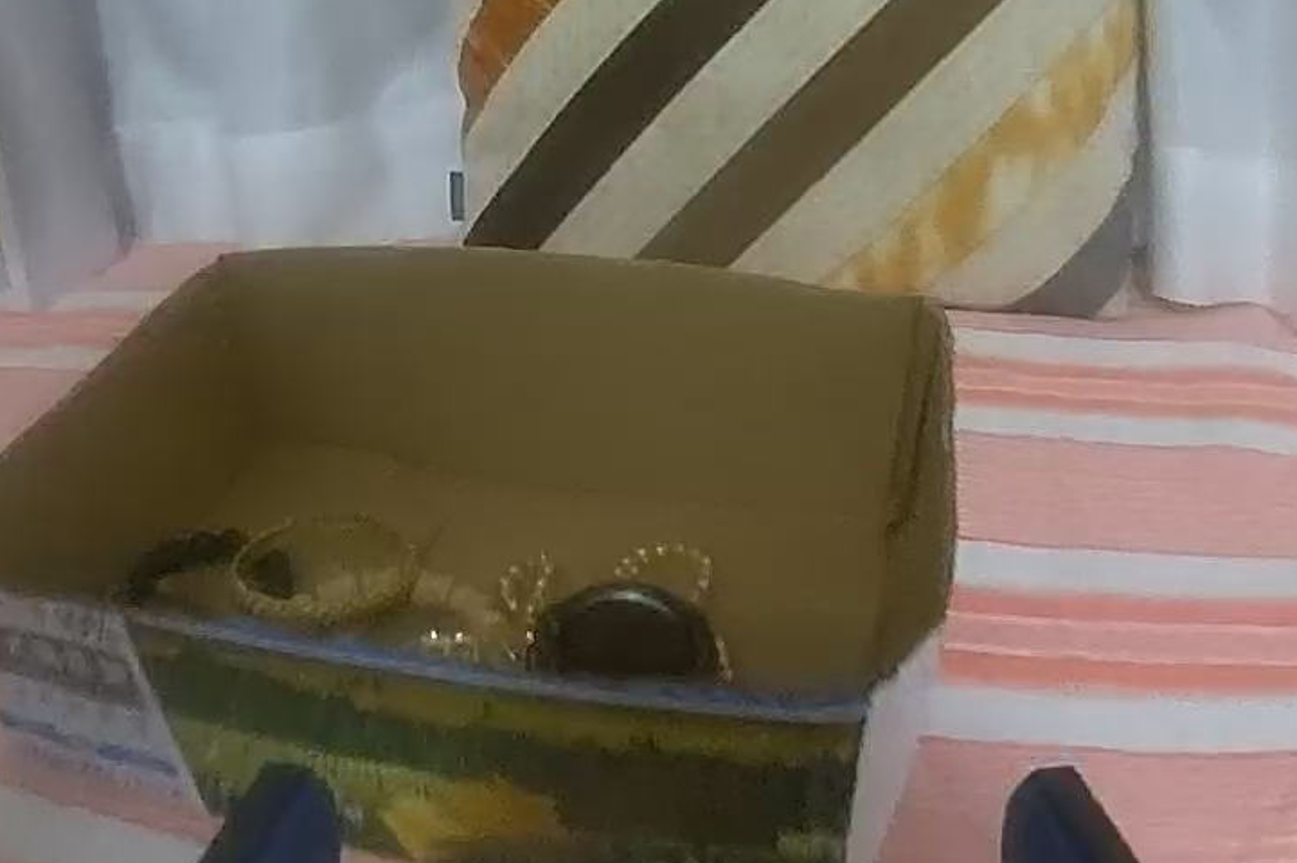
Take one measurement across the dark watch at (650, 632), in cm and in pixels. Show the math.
Physical size ≈ 5.1 cm
Endpoints: (534, 628), (715, 635)
Size in the image = √((715 − 534)² + (635 − 628)²) = 181 px
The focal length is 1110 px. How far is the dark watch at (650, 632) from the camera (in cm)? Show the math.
Distance = focal length × physical size ÷ size in the image = 1110 × 5.1 ÷ 181 = 31.3 cm
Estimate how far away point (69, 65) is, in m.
0.621
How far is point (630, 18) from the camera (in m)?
0.535
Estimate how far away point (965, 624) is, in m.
0.366
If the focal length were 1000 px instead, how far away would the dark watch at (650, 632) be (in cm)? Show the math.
Distance = focal length × physical size ÷ size in the image = 1000 × 5.1 ÷ 181 = 28.2 cm
